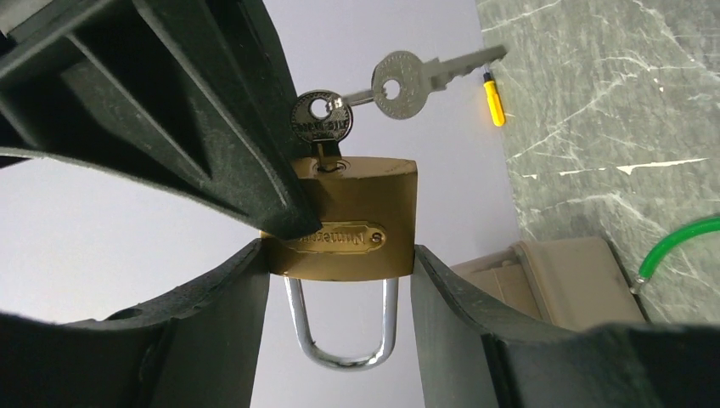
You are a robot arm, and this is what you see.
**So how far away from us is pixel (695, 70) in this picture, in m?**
Looks like 0.304m.

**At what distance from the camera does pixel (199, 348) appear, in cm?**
It's roughly 7.5cm from the lens.

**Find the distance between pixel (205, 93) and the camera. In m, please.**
That's 0.091m.

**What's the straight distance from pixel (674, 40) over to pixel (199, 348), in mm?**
They're about 429mm apart.

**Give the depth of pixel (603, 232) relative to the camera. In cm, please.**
Maybe 45.6cm.

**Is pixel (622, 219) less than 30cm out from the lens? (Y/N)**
N

